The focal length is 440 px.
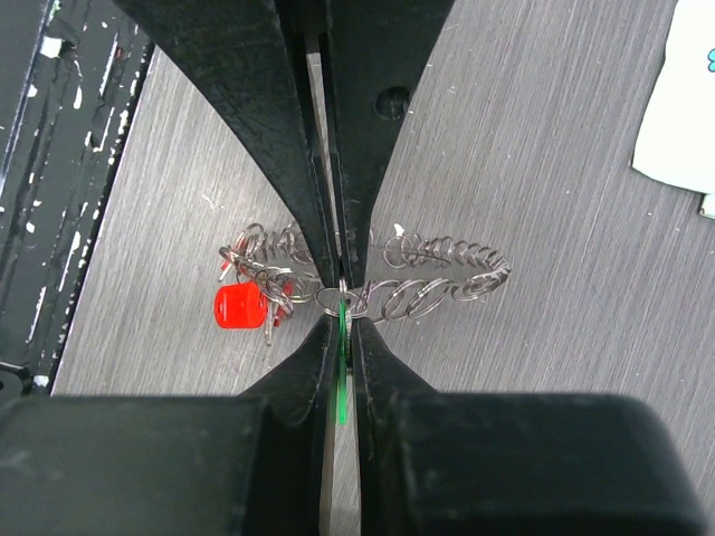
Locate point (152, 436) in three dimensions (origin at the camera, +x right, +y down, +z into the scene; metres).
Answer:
(-0.015, 0.012, 0.033)

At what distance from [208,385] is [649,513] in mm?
307

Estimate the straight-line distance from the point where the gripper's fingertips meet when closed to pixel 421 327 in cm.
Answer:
18.0

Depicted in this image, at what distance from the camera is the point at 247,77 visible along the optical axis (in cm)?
8.2

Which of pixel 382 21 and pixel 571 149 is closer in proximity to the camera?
pixel 382 21

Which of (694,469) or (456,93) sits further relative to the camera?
(694,469)

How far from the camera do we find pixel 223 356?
0.304 meters

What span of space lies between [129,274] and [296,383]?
0.810ft

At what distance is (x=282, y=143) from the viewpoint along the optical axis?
10.2 cm

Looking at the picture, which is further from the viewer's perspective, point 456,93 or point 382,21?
point 456,93

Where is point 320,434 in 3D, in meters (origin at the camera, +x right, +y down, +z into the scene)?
(-0.006, 0.029, 0.078)

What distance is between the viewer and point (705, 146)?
1.066ft

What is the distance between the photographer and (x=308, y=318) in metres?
0.309

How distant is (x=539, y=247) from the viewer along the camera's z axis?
32.6 cm

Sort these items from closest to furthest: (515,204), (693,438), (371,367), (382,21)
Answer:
(382,21)
(371,367)
(515,204)
(693,438)

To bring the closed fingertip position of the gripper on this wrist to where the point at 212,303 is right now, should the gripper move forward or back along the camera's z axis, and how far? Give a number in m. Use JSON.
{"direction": "forward", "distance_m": 0.150}

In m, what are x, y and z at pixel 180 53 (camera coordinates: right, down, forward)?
(-0.029, -0.037, 0.074)

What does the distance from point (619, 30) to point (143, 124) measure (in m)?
0.343

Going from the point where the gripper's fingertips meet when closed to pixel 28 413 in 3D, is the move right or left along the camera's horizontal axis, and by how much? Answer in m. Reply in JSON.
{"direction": "left", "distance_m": 0.023}

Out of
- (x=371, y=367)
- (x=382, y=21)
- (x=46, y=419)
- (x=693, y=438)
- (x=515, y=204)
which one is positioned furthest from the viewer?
(x=693, y=438)

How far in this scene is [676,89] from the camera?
32.3cm

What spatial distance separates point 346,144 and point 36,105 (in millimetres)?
272

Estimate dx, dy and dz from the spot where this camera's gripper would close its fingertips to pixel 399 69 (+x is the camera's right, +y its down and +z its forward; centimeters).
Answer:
(1.1, -5.7, -6.5)

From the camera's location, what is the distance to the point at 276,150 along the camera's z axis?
0.339 ft

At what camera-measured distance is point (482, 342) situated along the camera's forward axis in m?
0.327

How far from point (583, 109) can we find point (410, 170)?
5.45 inches

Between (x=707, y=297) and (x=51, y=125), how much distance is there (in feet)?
1.620
